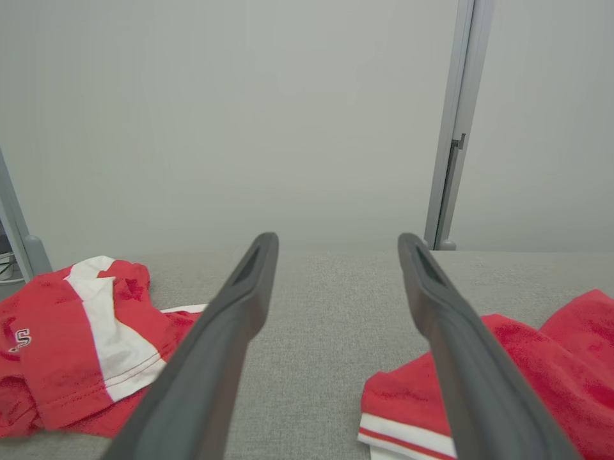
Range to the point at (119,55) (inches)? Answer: 24.9 inches.
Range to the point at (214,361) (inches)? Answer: 2.7 inches.
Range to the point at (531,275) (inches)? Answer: 14.9 inches.
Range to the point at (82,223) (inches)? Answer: 31.6 inches.
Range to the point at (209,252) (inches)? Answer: 19.5 inches.
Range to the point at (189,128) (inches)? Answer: 26.9 inches.
